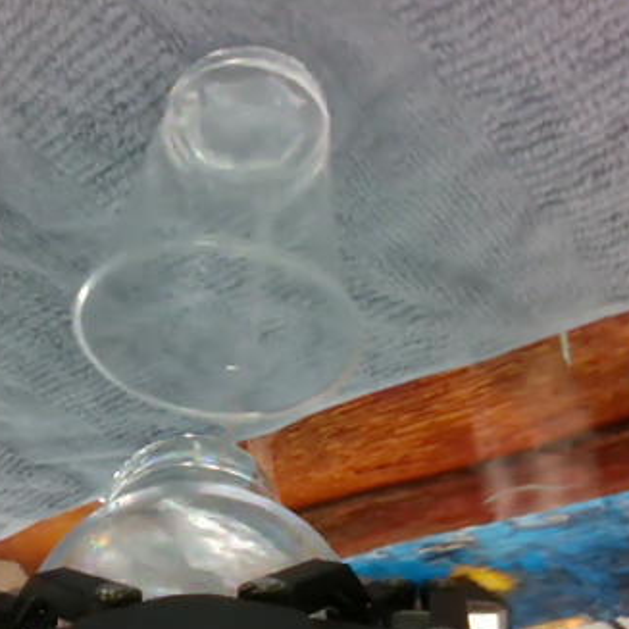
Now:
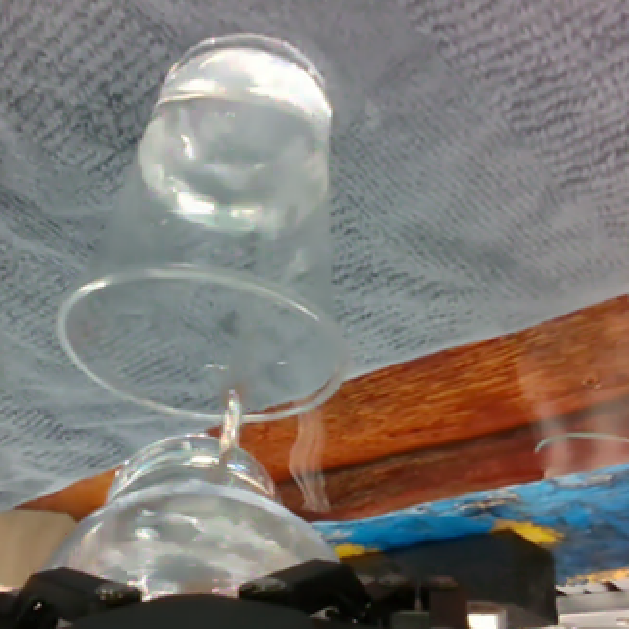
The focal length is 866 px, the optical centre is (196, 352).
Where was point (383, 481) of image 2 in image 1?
[345, 523]
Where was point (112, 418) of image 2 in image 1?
[77, 452]
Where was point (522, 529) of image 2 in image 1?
[478, 575]
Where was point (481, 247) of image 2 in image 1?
[461, 269]
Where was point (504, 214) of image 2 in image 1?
[485, 236]
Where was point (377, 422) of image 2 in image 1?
[345, 457]
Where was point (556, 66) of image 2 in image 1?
[544, 87]
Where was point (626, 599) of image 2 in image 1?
out of view
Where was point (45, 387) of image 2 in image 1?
[11, 417]
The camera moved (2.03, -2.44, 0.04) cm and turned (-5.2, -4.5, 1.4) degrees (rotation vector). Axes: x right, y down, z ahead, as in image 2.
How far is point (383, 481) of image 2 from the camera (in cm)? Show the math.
In image 1: (345, 523)
Lens distortion: small
Corrected for the turn = (345, 523) rotated by (5.2, 4.5, -1.4) degrees = (417, 440)
Shift in y = 440 - 481 = -41 px
Pixels from centre = 440 - 352 = 88 px
Depth = (focal length * move down - pixels from centre * move ahead) / shift = (866 * (-2.44) - 88 * 0.04) / (-41) = (-2113.04 - 3.52) / (-41) = -2116.56 / (-41) = 51.6 cm
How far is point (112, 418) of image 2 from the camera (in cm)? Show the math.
In image 1: (77, 452)
Lens distortion: small
Corrected for the turn = (77, 452) rotated by (5.2, 4.5, -1.4) degrees = (148, 374)
Shift in y = 374 - 418 = -44 px
Pixels from centre = 374 - 352 = 22 px
Depth = (focal length * move down - pixels from centre * move ahead) / shift = (866 * (-2.44) - 22 * 0.04) / (-44) = (-2113.04 - 0.88) / (-44) = -2113.92 / (-44) = 48.0 cm
